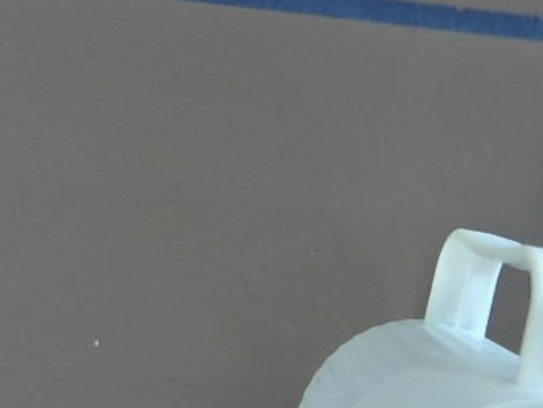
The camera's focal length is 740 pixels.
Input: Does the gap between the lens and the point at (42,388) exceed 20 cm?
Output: Yes.
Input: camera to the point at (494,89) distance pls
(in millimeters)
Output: 289 mm.
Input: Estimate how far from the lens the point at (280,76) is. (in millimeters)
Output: 289 mm.
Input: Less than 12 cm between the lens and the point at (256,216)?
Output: No.
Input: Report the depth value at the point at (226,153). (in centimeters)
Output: 28.8 cm.
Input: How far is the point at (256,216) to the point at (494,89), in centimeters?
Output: 10.6 cm.
